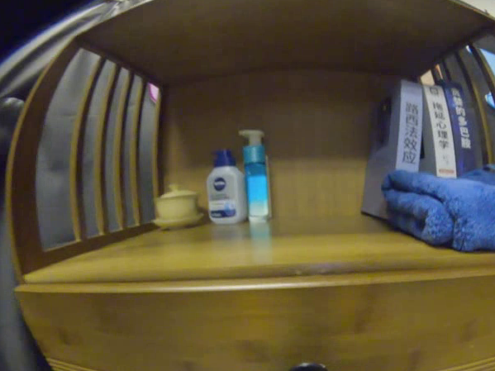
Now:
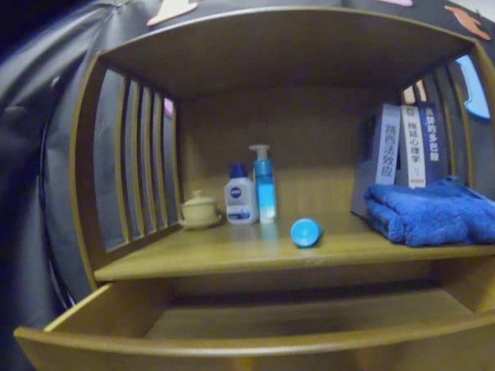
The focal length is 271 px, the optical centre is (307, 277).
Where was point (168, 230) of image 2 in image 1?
[140, 228]
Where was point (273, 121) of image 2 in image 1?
[271, 105]
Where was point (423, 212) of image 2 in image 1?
[479, 199]
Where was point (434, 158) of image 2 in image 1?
[465, 144]
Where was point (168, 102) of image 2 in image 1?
[152, 87]
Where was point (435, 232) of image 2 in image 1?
out of view
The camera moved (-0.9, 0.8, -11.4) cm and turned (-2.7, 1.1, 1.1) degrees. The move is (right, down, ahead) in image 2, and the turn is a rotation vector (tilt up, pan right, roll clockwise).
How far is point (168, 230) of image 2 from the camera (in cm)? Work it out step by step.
In image 1: (140, 228)
Lens distortion: too large to triangulate
Estimated depth ≈ 47.1 cm
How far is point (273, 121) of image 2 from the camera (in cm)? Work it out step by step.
In image 1: (271, 105)
Lens distortion: too large to triangulate
Estimated depth ≈ 51.6 cm
